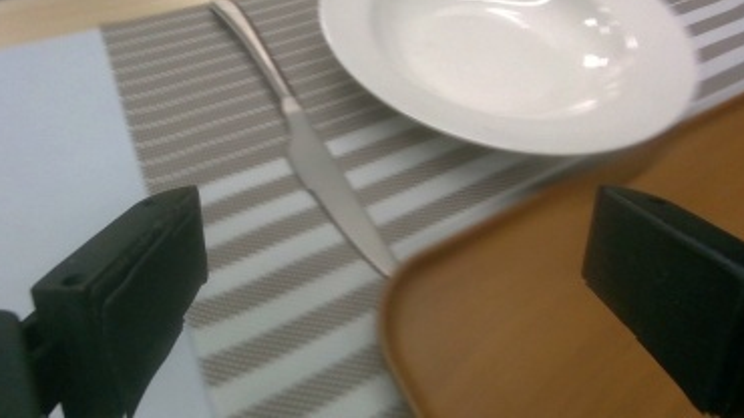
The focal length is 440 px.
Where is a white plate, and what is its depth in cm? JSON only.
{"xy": [491, 31], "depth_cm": 28.8}
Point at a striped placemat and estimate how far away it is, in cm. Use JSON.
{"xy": [282, 314], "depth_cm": 17.5}
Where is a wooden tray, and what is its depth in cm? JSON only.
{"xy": [507, 344], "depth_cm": 17.0}
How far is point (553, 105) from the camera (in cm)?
24.4
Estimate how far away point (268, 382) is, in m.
0.16
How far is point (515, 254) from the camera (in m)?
0.19
